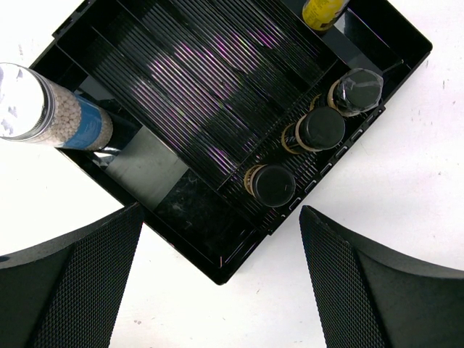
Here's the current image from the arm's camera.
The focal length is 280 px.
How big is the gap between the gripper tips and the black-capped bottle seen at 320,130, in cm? 15.8
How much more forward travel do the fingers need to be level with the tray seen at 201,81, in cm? 24.0
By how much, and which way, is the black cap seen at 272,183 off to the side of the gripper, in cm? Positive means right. 4.5
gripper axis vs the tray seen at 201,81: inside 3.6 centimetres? Nope
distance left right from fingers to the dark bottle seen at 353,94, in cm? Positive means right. 11.9
